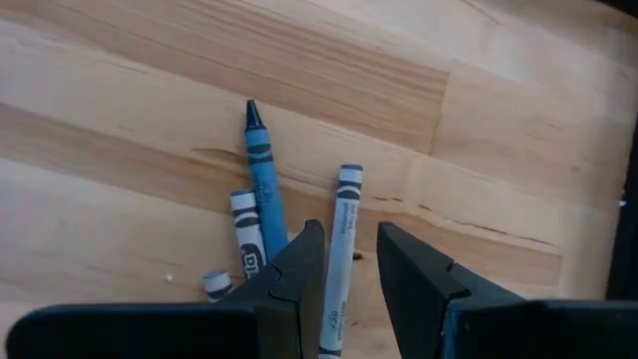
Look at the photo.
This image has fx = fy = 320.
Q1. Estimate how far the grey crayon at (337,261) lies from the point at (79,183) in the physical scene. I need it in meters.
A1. ~0.094 meters

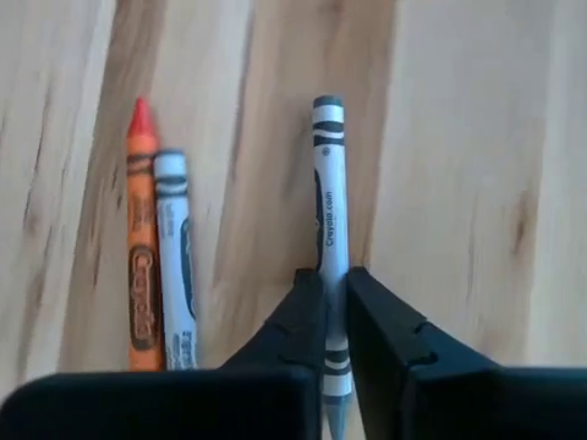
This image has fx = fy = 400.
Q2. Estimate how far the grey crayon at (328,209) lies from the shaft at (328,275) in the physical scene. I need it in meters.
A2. ~0.017 meters

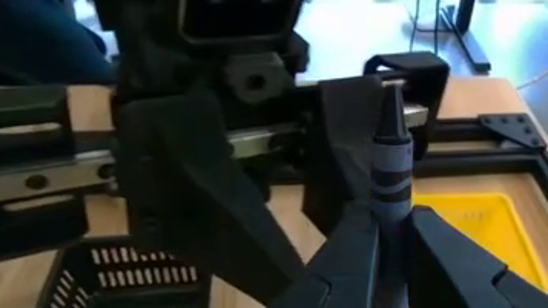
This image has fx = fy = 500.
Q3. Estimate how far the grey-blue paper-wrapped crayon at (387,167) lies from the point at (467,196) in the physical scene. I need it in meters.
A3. ~0.342 meters

